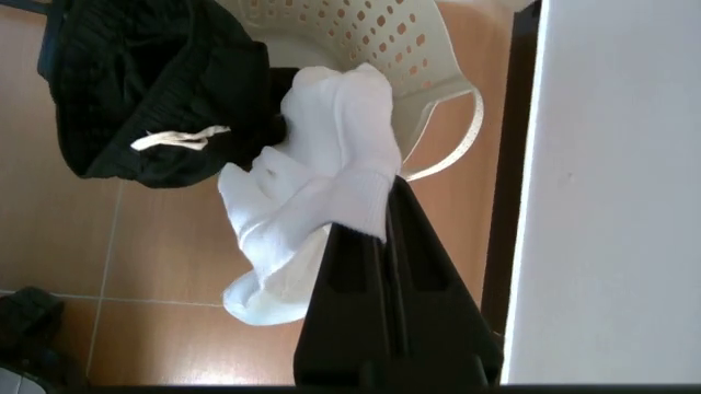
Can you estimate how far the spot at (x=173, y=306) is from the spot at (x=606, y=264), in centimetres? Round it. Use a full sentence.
The segment joining the spot at (x=606, y=264) and the spot at (x=173, y=306) has a length of 80 centimetres.

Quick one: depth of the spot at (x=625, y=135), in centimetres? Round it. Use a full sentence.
Measured from the camera, the spot at (x=625, y=135) is 61 centimetres away.

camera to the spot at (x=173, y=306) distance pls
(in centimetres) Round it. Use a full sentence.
Measured from the camera, the spot at (x=173, y=306) is 69 centimetres away.

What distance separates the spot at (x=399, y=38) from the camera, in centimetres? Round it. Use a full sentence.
Along the camera's viewing axis, the spot at (x=399, y=38) is 58 centimetres out.

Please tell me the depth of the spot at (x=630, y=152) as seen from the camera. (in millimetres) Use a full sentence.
The camera is separated from the spot at (x=630, y=152) by 600 millimetres.

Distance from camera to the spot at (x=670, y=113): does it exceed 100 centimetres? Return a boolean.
False

